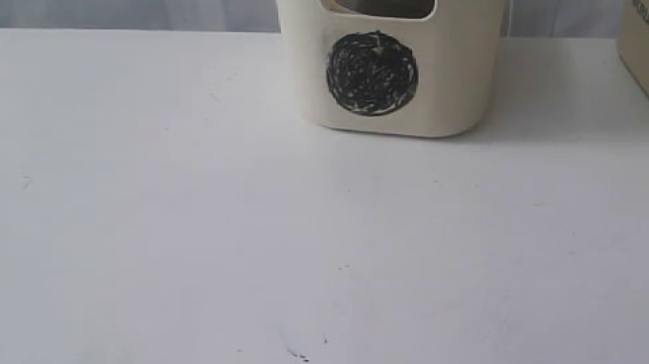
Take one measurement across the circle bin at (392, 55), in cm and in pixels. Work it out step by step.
Actual size ≈ 14.7 cm
Edges: (291, 58), (494, 58)
Size in pixels = 494 − 291 = 203 px
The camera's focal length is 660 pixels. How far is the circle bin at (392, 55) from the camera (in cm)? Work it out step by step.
Depth = focal length × actual size ÷ size in pixels = 660 × 14.7 ÷ 203 = 47.8 cm
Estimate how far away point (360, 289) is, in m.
0.370
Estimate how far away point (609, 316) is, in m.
0.357
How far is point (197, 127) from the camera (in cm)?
51.8
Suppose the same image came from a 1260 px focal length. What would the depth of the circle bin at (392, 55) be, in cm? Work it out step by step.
Depth = focal length × actual size ÷ size in pixels = 1260 × 14.7 ÷ 203 = 91.2 cm
